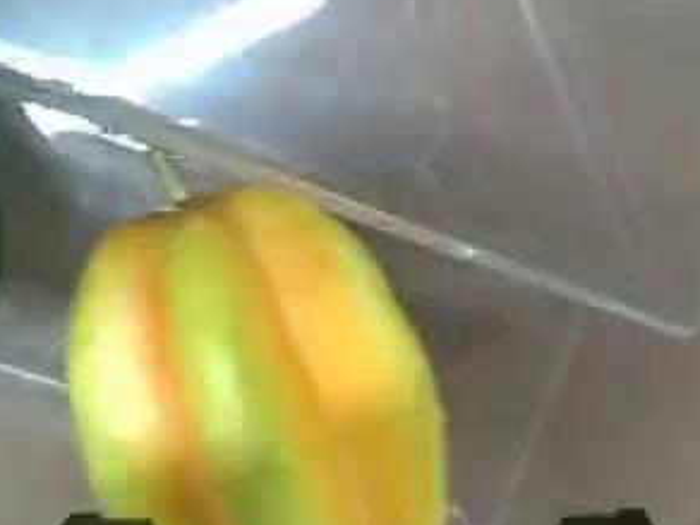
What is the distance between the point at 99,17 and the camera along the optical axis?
24.7 centimetres

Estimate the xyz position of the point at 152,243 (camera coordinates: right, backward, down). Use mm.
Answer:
(-39, -187, -4)

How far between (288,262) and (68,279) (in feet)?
0.320

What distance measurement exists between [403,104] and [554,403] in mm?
98

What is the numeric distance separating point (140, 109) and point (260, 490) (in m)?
0.120

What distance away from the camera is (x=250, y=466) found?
6.86 inches

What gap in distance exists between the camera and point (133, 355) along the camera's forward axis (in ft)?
0.594

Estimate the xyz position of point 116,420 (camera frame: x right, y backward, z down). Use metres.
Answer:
(-0.045, -0.183, 0.030)

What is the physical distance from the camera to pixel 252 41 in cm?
25.0

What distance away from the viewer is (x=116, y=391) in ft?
0.600

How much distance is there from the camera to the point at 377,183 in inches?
10.14

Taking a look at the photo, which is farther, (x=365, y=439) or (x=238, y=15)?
(x=238, y=15)

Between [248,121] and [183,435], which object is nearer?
[183,435]

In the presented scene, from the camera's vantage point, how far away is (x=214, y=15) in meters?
0.248

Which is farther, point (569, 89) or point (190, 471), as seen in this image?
point (569, 89)

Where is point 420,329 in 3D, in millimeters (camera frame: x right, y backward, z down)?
(20, -265, 19)

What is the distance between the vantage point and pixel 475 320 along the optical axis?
0.266 metres

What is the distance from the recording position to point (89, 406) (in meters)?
0.188

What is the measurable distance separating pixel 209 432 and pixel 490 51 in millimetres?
135

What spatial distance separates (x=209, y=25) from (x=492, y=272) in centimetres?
10.3

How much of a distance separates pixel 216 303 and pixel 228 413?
0.068 ft
